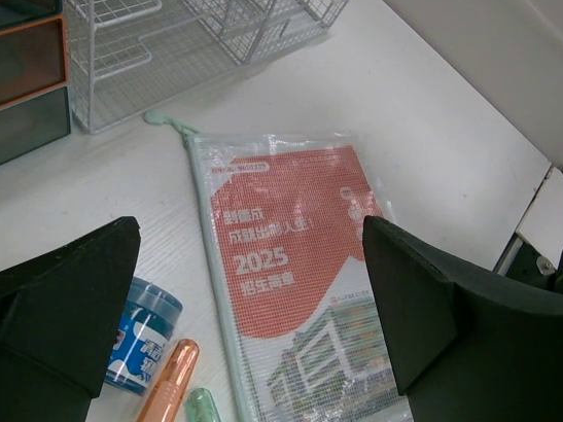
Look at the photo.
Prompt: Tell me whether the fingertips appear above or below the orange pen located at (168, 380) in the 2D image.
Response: above

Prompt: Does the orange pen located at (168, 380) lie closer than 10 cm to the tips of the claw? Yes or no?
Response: no

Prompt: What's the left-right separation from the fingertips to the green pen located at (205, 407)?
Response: left by 4.2 cm

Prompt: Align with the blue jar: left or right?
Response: left

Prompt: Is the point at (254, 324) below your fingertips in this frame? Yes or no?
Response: yes

